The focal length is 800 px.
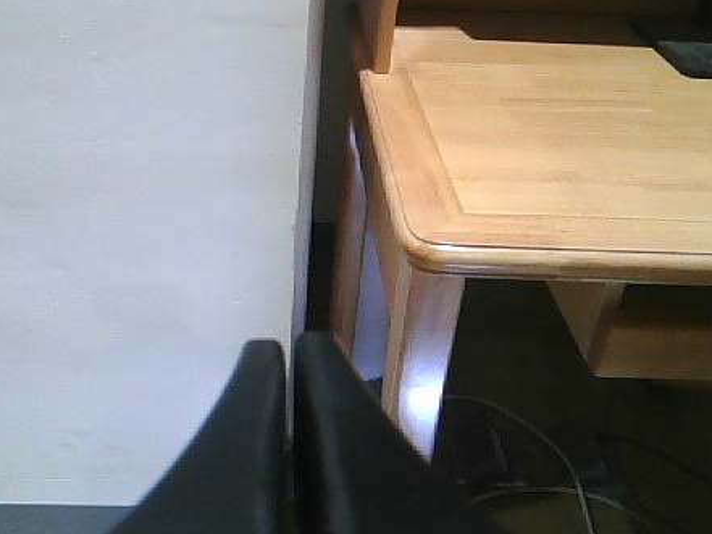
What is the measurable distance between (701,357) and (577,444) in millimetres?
836

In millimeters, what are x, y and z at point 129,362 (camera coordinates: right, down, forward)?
(-263, 112, 932)

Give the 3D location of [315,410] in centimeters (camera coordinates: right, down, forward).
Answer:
(-0.5, 1.7, 9.7)

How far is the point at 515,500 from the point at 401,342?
78.7cm

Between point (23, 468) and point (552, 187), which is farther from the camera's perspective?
point (23, 468)

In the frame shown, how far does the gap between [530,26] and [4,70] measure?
565 millimetres

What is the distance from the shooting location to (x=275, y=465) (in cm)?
8.7

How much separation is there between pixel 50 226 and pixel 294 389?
30.64 inches

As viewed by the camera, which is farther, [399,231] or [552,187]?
[552,187]

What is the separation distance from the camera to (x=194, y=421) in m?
0.994

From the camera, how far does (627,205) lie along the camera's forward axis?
58.7 centimetres

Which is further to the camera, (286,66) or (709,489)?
(709,489)

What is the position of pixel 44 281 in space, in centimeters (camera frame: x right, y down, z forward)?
(-34.0, 1.7, 85.8)

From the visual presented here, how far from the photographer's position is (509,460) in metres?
1.360

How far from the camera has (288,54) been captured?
730 millimetres

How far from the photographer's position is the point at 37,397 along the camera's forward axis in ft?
3.123

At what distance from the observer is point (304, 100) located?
762 mm

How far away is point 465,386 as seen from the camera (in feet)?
4.874

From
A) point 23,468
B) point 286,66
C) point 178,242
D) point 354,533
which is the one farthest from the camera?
point 23,468

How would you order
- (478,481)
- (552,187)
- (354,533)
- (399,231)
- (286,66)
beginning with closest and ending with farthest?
(354,533) < (399,231) < (552,187) < (286,66) < (478,481)

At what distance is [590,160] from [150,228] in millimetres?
442

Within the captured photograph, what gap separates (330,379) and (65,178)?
75.0 centimetres

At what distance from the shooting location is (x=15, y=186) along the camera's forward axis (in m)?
0.788
